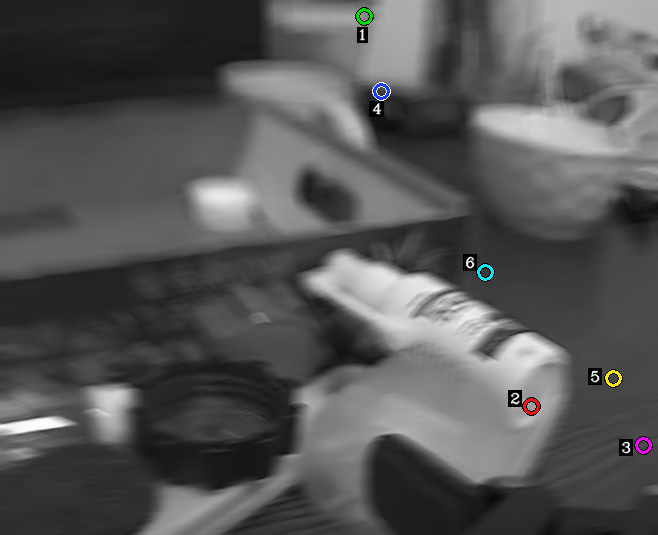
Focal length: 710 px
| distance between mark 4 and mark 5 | 464 mm |
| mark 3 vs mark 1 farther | mark 1 |
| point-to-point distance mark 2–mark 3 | 111 mm |
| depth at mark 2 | 204 mm |
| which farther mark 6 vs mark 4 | mark 4 |
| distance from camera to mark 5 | 324 mm |
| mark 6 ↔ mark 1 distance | 323 mm |
